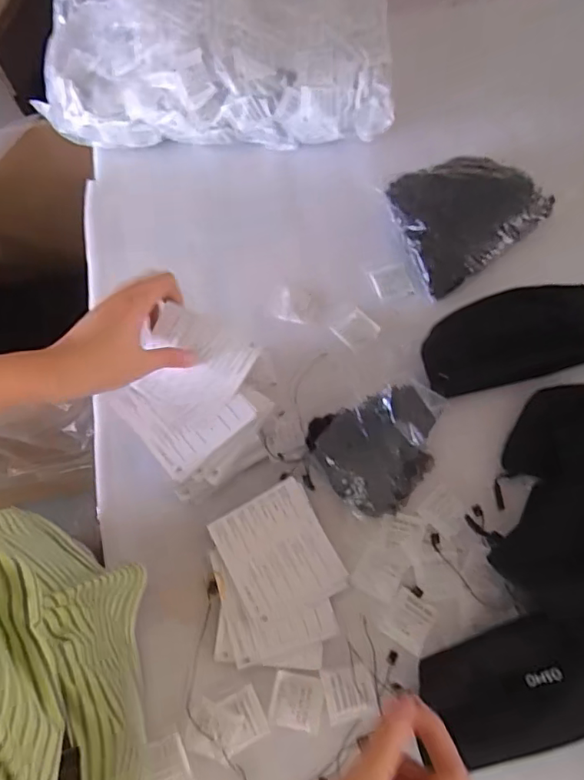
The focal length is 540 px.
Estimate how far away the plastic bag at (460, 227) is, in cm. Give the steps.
Endpoints: (427, 285), (552, 195)
Real size ≈ 16.7 cm
Size in pixels = √((552 - 427)² + (285 - 195)²) = 154 px
Depth = focal length · real size / size in pixels = 540 · 16.7 / 154 = 58.6 cm
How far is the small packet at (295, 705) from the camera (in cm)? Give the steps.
Endpoints: (302, 674), (291, 729)
Real size ≈ 4.6 cm
Size in pixels = √((302 - 291)² + (729 - 674)²) = 56 px
Depth = focal length · real size / size in pixels = 540 · 4.6 / 56 = 44.4 cm
